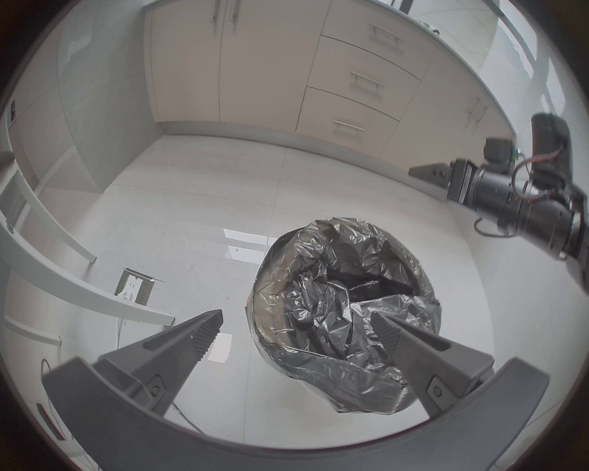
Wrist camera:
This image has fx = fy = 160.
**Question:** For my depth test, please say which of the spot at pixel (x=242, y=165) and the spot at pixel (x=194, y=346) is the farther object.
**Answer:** I think the spot at pixel (x=242, y=165).

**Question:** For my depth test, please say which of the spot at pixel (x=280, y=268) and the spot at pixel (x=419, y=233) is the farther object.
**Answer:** I think the spot at pixel (x=419, y=233).

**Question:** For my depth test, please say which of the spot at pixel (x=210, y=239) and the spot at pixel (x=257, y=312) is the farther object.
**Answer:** I think the spot at pixel (x=210, y=239).

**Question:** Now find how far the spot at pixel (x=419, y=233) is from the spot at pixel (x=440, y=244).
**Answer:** Close to 16.6 cm.

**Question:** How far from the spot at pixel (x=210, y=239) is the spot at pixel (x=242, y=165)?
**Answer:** Best guess: 38.3 cm.

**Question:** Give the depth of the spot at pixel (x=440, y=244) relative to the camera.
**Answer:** That's 65.1 cm.

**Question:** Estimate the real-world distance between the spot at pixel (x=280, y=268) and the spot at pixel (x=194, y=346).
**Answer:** I get 10.1 cm.

